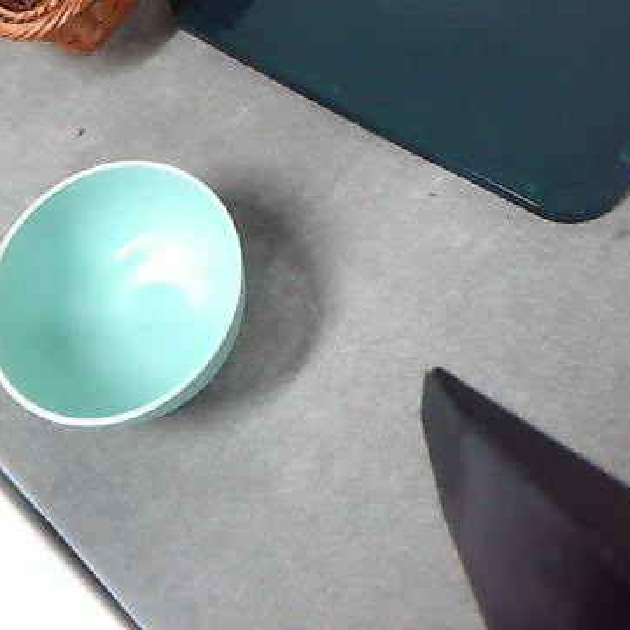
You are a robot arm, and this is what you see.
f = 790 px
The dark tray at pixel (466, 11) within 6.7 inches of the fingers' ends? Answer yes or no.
No.
